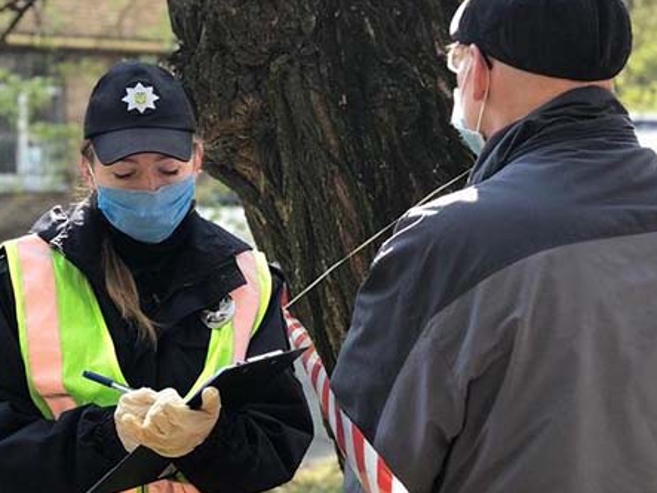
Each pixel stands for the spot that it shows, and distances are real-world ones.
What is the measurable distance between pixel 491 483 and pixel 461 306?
0.29 m

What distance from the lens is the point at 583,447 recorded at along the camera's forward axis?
1.79m

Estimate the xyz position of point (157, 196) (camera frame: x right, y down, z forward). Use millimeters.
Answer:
(-350, -102, 2404)

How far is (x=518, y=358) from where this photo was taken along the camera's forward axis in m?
1.77

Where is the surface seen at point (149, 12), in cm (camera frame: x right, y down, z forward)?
(-261, -340, 1702)

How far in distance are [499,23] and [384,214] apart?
1.41m

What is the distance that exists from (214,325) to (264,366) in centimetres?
31

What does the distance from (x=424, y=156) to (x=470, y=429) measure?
5.08 feet

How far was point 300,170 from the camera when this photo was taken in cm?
333

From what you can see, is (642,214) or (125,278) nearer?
(642,214)

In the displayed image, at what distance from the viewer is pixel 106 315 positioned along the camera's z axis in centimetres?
229

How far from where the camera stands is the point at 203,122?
130 inches

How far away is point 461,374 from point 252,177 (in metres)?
1.75

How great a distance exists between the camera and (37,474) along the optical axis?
7.10 feet

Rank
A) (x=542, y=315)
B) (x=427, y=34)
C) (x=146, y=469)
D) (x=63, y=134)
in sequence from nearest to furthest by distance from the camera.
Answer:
(x=542, y=315) < (x=146, y=469) < (x=427, y=34) < (x=63, y=134)

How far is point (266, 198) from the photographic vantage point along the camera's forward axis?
11.3 feet

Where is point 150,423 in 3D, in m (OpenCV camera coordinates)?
(-0.30, 0.30, 1.98)

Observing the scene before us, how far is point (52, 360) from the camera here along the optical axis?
221 cm

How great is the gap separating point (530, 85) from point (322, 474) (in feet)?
19.6

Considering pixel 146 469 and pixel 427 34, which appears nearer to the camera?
pixel 146 469

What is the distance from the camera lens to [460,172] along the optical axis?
328cm

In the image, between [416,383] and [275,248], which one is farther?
[275,248]

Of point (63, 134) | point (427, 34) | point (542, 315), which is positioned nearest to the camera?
point (542, 315)
